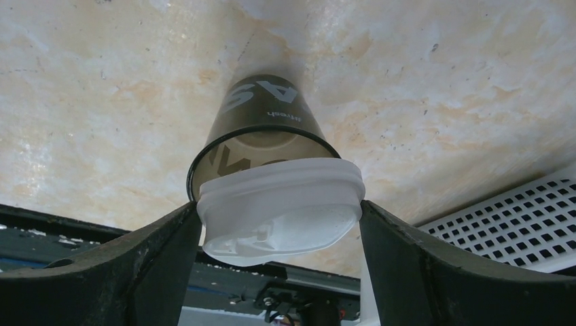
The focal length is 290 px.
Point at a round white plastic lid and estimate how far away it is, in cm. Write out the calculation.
Pixel: (278, 210)
Edges: (205, 228), (365, 189)
Size in pixels = sqrt((365 - 205)**2 + (228 - 189)**2) = 165 px
Physical size ~ 7.2 cm
Distance = focal length * physical size / size in pixels = 290 * 7.2 / 165 = 12.7 cm
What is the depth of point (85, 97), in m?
0.217
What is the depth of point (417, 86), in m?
0.236
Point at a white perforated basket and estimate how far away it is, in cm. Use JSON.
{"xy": [515, 229], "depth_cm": 28.2}
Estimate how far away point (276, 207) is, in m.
0.119
